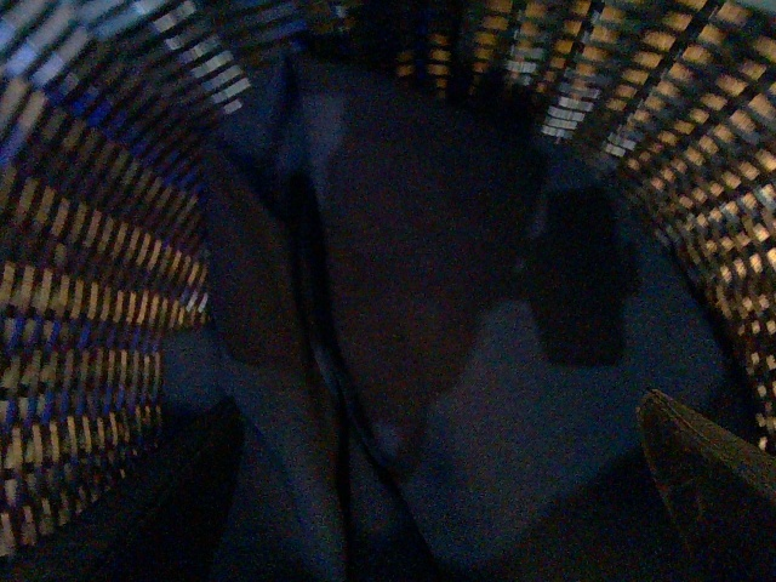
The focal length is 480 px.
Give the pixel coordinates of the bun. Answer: No bun in this image
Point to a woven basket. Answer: [85, 304]
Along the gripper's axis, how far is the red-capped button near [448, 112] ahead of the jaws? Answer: No red-capped button in this image
